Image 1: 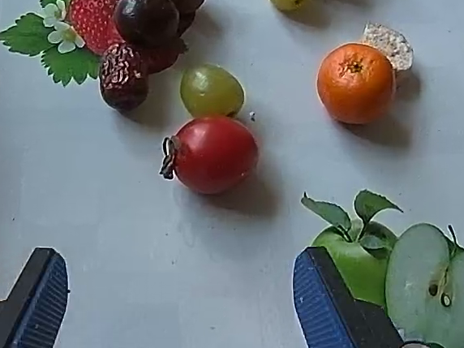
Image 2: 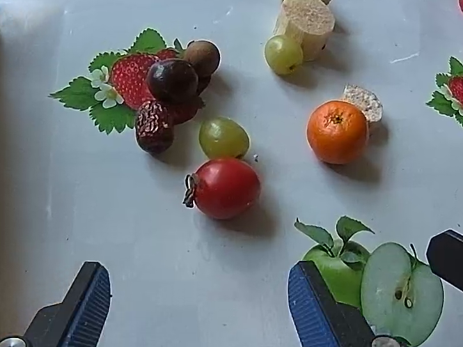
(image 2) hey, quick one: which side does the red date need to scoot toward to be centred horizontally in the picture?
Right
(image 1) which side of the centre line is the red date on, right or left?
Left
